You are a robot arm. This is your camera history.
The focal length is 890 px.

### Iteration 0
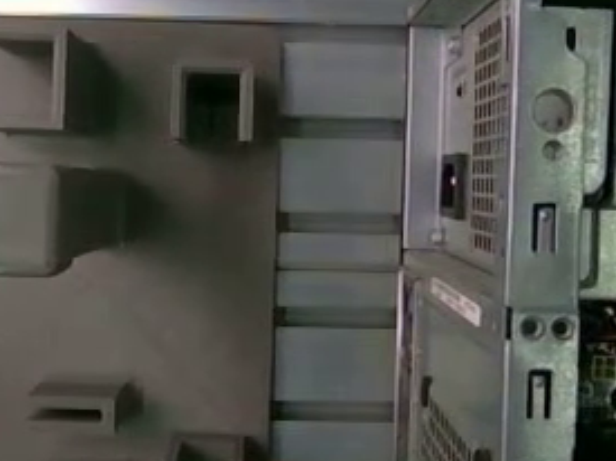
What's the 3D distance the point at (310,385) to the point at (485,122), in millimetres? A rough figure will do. around 145 mm
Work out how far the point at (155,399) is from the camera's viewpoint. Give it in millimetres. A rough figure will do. around 369 mm
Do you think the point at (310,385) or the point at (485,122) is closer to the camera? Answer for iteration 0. the point at (485,122)

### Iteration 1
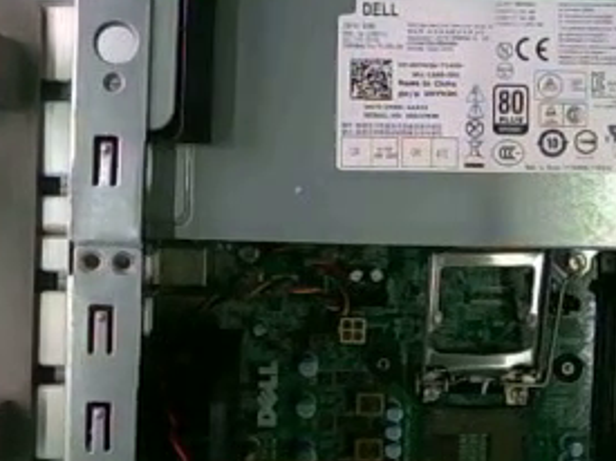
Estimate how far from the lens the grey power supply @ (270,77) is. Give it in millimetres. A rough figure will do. around 212 mm

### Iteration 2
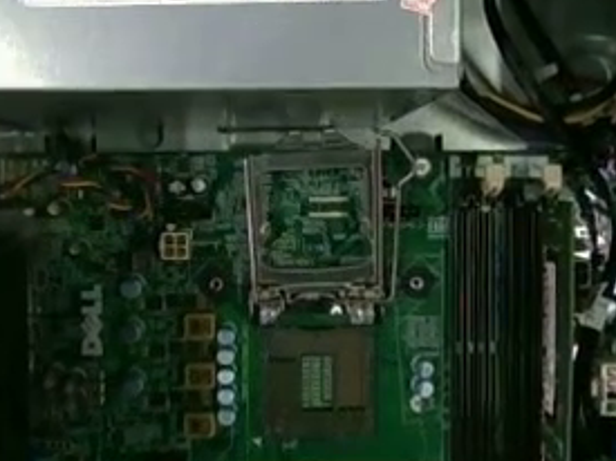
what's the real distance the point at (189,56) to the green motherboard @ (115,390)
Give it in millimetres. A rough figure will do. around 180 mm
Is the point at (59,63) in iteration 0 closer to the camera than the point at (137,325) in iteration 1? no
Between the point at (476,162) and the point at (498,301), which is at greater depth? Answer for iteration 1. the point at (498,301)

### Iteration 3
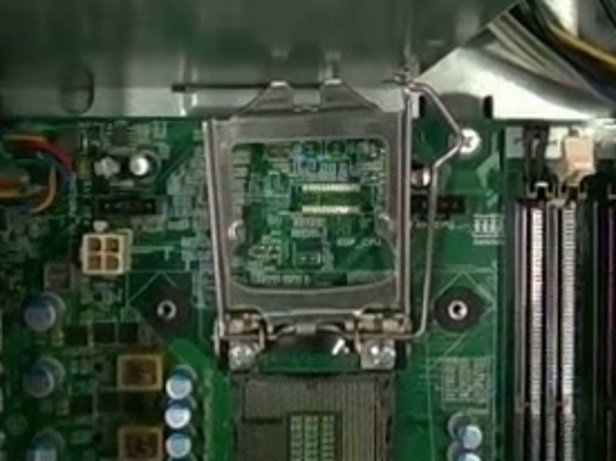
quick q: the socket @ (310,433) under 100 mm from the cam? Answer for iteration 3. no
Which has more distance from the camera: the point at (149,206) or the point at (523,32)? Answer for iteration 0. the point at (149,206)
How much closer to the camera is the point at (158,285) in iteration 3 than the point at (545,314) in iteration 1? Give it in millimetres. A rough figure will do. 130 mm
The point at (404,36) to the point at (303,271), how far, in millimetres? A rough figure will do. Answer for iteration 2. around 154 mm
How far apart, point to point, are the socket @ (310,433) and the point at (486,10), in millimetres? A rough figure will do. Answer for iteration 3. around 135 mm
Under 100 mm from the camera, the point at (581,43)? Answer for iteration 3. no
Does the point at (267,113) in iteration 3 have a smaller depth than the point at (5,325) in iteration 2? yes
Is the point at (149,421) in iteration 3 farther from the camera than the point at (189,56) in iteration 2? yes
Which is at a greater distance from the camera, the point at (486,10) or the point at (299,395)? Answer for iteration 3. the point at (299,395)
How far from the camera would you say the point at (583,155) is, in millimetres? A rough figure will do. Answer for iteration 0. around 202 mm
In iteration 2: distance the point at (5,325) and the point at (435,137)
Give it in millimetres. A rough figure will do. around 171 mm
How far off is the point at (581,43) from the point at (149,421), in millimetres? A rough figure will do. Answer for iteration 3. around 145 mm
